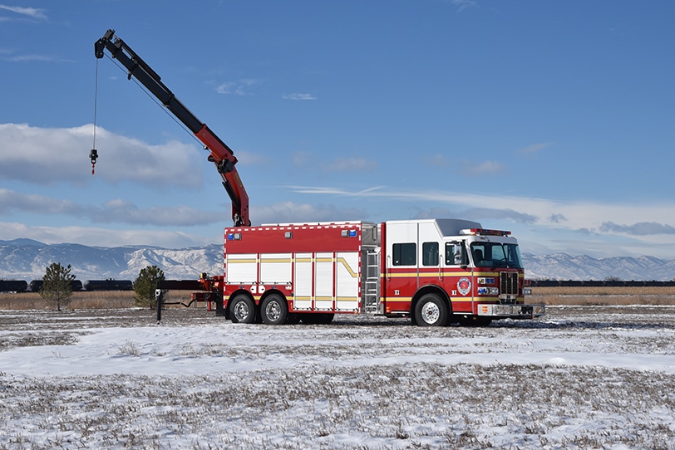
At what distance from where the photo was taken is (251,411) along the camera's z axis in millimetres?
9910

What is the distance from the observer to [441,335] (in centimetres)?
2192

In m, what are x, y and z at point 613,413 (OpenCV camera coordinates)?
(3.06, 2.09, 9.32)

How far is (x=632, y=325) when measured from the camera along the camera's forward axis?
25.8 meters

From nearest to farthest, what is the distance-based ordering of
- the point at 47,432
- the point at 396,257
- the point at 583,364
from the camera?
the point at 47,432
the point at 583,364
the point at 396,257

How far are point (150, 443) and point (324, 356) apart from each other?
314 inches

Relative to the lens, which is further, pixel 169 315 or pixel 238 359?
pixel 169 315

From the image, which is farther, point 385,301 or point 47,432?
point 385,301

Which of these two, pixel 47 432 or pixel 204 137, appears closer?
pixel 47 432

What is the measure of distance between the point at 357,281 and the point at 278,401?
52.0 ft

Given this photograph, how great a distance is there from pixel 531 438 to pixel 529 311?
58.1ft

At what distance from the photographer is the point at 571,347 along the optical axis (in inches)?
697

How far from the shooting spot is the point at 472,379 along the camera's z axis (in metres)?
12.2

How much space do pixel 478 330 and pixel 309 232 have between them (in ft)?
22.1

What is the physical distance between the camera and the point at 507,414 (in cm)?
928

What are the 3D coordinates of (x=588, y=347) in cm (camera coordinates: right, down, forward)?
(527, 258, 1761)

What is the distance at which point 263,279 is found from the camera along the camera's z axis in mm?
28109

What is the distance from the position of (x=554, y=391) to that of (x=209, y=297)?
2082cm

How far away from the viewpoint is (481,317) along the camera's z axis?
25.5m

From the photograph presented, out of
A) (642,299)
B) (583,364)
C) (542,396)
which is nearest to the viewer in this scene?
(542,396)

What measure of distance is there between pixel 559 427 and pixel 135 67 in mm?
25473

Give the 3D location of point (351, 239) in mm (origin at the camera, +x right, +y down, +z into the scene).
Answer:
(436, 462, 26605)

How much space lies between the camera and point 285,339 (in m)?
20.9
